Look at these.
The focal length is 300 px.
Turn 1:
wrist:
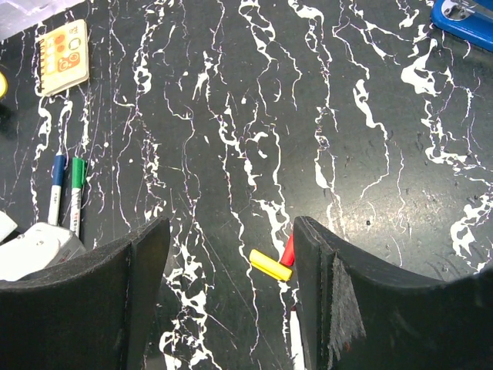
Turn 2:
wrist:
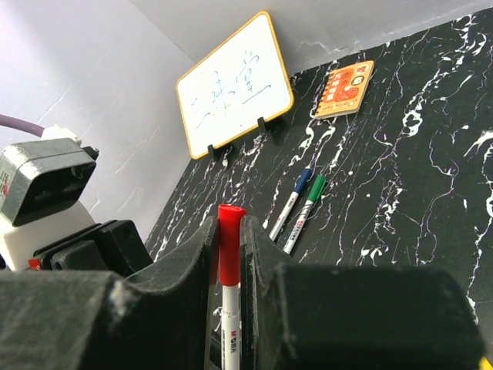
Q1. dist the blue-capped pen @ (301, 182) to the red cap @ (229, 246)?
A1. Somewhere around 32.1 cm.

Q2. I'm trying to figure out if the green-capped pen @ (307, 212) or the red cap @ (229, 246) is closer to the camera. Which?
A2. The red cap is closer.

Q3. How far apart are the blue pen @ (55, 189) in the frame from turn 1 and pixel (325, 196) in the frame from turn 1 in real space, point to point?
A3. Close to 33.4 cm.

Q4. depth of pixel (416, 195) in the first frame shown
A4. Its depth is about 26.1 cm.

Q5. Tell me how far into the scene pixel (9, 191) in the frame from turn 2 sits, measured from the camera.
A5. Roughly 15.2 cm from the viewpoint.

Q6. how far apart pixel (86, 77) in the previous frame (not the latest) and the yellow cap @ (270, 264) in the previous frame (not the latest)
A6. It comes to 36.1 cm.

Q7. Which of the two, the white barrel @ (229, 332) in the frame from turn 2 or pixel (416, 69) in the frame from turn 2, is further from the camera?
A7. The farther one is pixel (416, 69) in the frame from turn 2.

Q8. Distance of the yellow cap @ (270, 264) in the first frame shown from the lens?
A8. That's 27.8 cm.

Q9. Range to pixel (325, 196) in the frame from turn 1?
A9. Looks like 28.6 cm.

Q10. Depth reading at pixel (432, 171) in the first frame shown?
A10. Maybe 26.1 cm.

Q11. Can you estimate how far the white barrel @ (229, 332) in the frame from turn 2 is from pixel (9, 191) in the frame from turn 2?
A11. Just about 13.4 cm.

